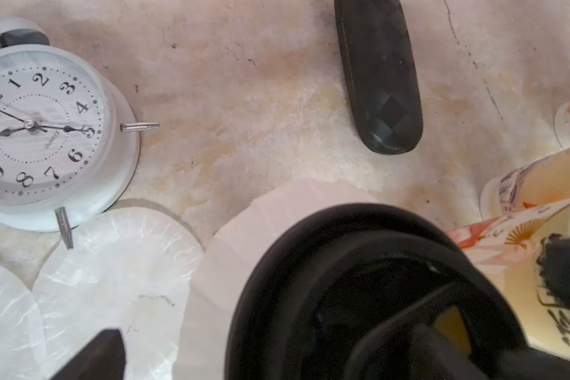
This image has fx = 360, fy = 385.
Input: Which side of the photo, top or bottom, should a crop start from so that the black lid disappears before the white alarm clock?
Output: bottom
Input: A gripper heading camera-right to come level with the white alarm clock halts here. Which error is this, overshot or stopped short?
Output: overshot
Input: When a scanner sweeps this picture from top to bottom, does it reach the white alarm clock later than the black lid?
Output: no
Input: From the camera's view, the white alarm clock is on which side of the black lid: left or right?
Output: left
